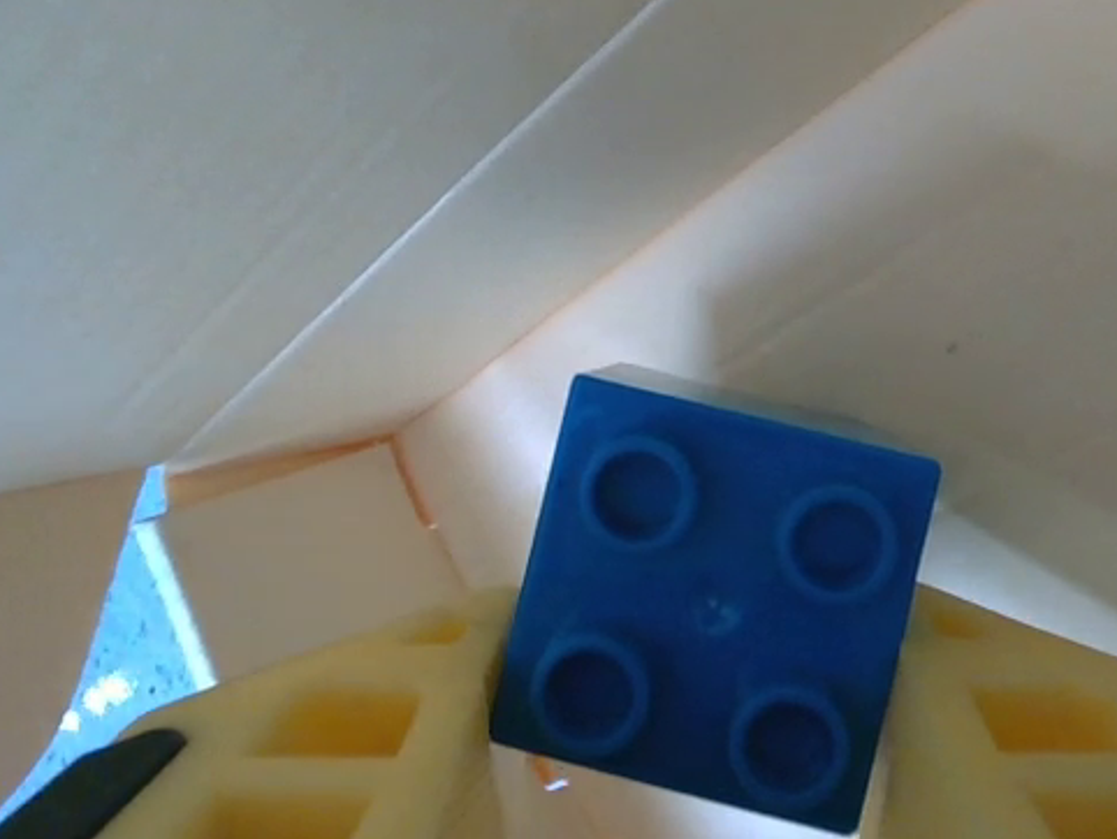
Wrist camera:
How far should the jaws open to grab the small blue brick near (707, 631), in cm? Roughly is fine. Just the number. 3
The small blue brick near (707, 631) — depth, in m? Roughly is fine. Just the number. 0.07
